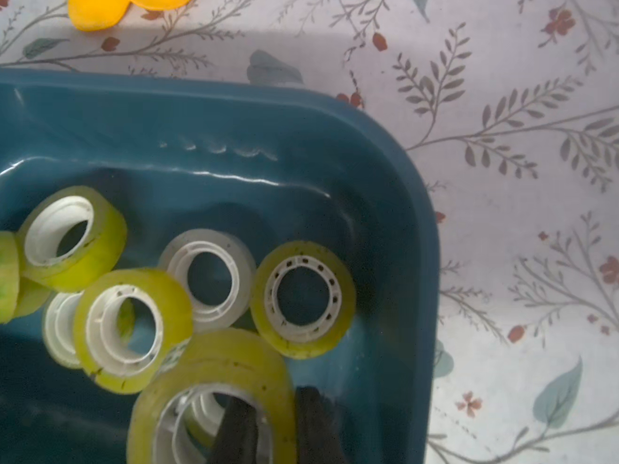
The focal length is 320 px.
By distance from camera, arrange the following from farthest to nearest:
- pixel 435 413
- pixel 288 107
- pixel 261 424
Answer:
pixel 435 413
pixel 288 107
pixel 261 424

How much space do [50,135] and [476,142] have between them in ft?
0.726

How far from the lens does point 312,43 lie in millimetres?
172

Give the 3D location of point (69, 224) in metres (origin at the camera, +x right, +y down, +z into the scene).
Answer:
(-0.127, -0.004, 0.153)

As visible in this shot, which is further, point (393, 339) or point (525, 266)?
point (525, 266)

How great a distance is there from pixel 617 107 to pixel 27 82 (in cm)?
25.7

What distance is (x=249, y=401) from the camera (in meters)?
0.078

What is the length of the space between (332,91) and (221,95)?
0.084m

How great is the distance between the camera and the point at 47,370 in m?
0.161

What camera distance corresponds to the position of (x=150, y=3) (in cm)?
16.9

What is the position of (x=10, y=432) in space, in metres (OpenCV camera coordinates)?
(-0.155, 0.097, 0.147)

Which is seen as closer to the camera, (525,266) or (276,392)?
(276,392)

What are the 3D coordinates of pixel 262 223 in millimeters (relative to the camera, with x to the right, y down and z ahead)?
(-26, -4, 163)

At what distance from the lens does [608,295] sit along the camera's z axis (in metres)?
0.163

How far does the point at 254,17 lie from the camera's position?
6.82 inches

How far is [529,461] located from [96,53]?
302mm

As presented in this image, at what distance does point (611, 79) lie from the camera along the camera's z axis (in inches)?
6.63

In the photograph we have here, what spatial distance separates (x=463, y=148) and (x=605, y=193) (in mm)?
66

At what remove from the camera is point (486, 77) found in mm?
169

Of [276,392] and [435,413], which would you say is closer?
[276,392]

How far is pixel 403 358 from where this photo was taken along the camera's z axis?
10.6 centimetres

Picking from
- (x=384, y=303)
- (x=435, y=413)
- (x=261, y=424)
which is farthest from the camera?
(x=435, y=413)

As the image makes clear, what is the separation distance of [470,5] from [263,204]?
14.3 cm
